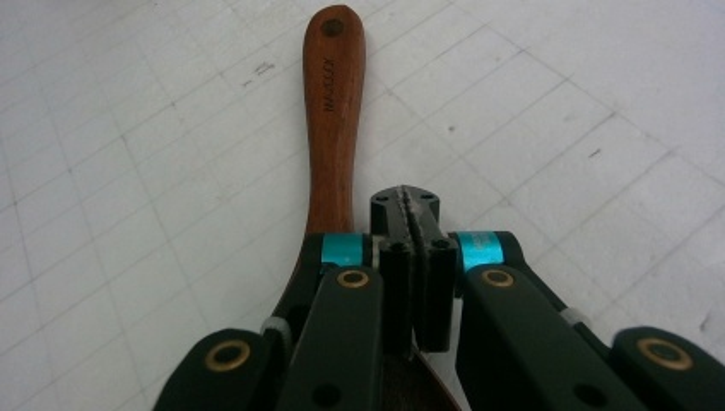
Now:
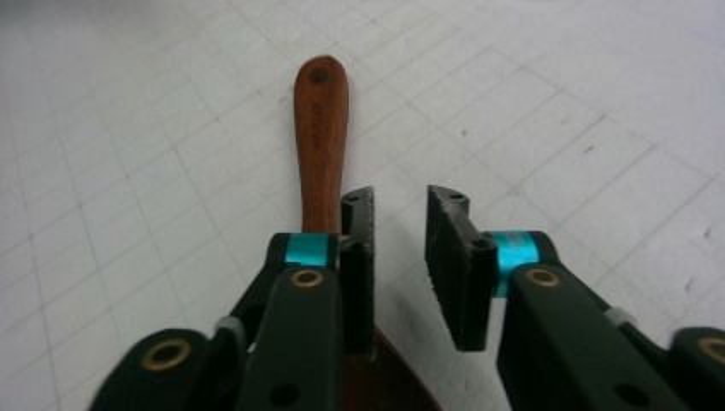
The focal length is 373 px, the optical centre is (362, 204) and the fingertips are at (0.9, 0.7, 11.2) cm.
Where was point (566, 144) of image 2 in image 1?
[569, 146]
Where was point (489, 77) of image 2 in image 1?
[484, 62]
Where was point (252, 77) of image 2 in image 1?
[214, 55]
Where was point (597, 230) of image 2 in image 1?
[600, 252]
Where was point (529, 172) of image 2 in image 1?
[524, 178]
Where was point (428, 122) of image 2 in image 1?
[411, 115]
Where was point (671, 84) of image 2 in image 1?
[694, 76]
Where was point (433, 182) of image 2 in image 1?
[409, 184]
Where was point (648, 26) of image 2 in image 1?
[671, 4]
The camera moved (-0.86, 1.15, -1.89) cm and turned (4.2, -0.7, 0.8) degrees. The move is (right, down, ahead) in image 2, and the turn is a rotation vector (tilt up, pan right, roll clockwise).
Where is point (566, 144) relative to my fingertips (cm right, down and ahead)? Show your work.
In image 1: (569, 146)
Lens distortion: small
Without the rotation = (569, 146) rotated by (-4.2, 0.7, -0.8) degrees = (572, 171)
Parallax in y = 171 - 144 = 27 px
Pixels from centre = 171 - 204 = -33 px
Depth = (focal length * move down - pixels from centre * move ahead) / parallax = (373 * 1.15 - (-33) * (-1.89)) / 27 = (428.95 - 62.37) / 27 = 366.58 / 27 = 13.6 cm
Right of the camera = (x - centre x) * depth / focal length = (566 - 362) * 13.6 / 373 = 7.4 cm
Down from the camera = (y - centre y) * depth / focal length = (144 - 204) * 13.6 / 373 = -2.2 cm
From the fingertips = (right, down, depth) - fingertips = (7.4, -2.2, 13.6) - (0.9, 0.7, 11.2) = (6.5, -2.9, 2.4) cm
Would the fingertips close on that exact spot? no
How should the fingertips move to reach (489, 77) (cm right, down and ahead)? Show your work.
In image 1: (484, 62)
Lens distortion: small
Without the rotation = (484, 62) rotated by (-4.2, 0.7, -0.8) degrees = (484, 90)
Parallax in y = 90 - 77 = 13 px
Pixels from centre = 90 - 204 = -114 px
Depth = (focal length * move down - pixels from centre * move ahead) / parallax = (373 * 1.15 - (-114) * (-1.89)) / 13 = (428.95 - 215.46) / 13 = 213.49 / 13 = 16.4 cm
Right of the camera = (x - centre x) * depth / focal length = (489 - 362) * 16.4 / 373 = 5.6 cm
Down from the camera = (y - centre y) * depth / focal length = (77 - 204) * 16.4 / 373 = -5.6 cm
From the fingertips = (right, down, depth) - fingertips = (5.6, -5.6, 16.4) - (0.9, 0.7, 11.2) = (4.7, -6.3, 5.2) cm
Would the fingertips close on that exact spot? no
